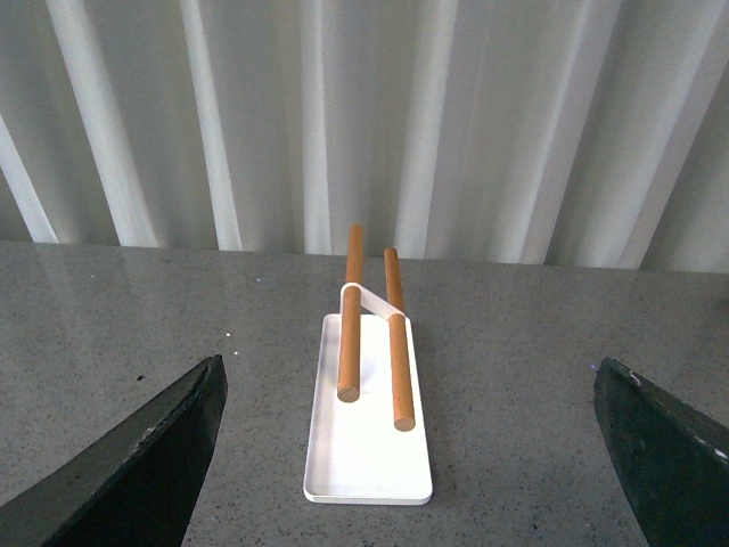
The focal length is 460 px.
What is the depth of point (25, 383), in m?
0.47
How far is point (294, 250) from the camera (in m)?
0.77
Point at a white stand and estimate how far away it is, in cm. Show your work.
Location: (362, 460)
Edges: (367, 290), (367, 503)
Size in the image = 503 - 290 = 213 px
True size ~ 17.3 cm
Distance from the camera = focal length * true size / size in the image = 460 * 17.3 / 213 = 37.4 cm
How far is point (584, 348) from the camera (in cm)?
55.4
